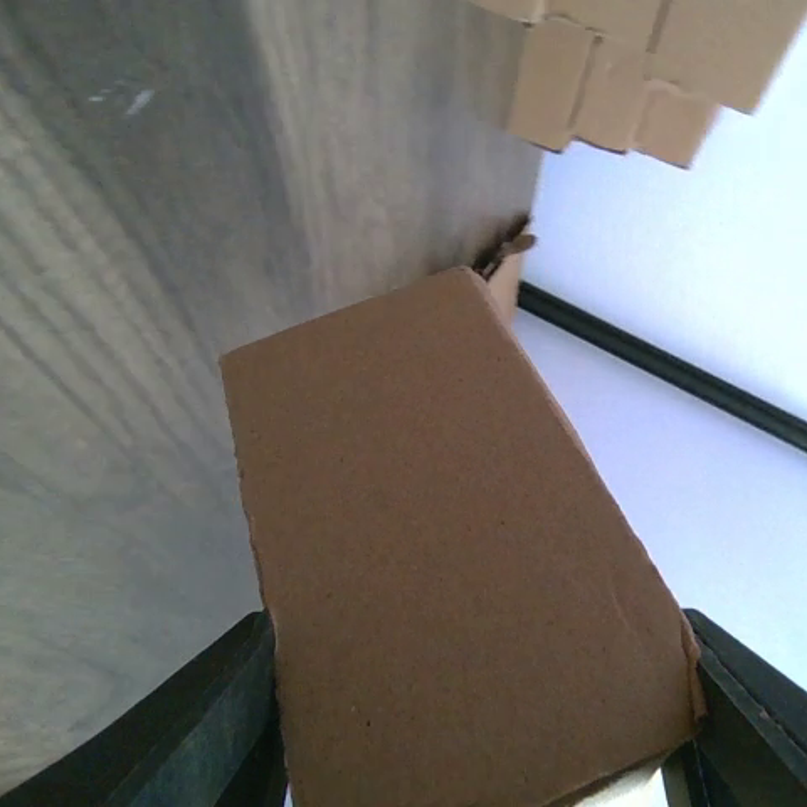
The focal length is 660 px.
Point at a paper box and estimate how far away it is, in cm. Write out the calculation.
Position in the image: (488, 646)
Edge pixels: (259, 578), (622, 517)
Size in pixels = sqrt((622 - 259)^2 + (578 - 517)^2) = 368 px
Actual size: about 5.1 cm
Depth = focal length * actual size / size in pixels = 660 * 5.1 / 368 = 9.1 cm
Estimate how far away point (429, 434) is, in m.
0.10
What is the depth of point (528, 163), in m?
0.69
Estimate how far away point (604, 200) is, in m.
0.79
